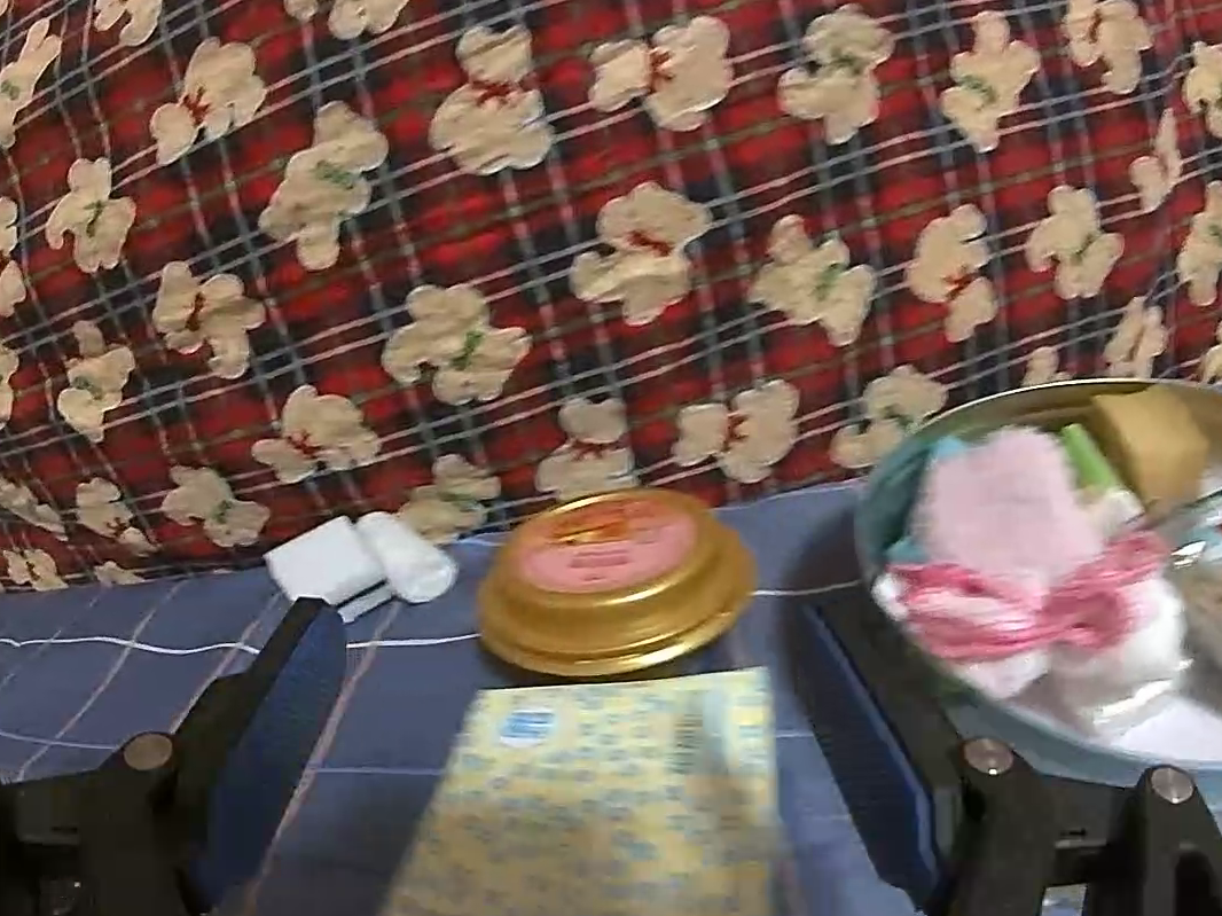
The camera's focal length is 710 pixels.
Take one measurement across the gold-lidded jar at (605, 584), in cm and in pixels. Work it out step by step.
Real size ≈ 11.7 cm
Edges: (479, 601), (753, 566)
Size in the image = √((753 − 479)² + (601 − 566)²) = 276 px
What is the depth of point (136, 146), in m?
0.331
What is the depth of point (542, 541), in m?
0.311
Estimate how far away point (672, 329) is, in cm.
38.1
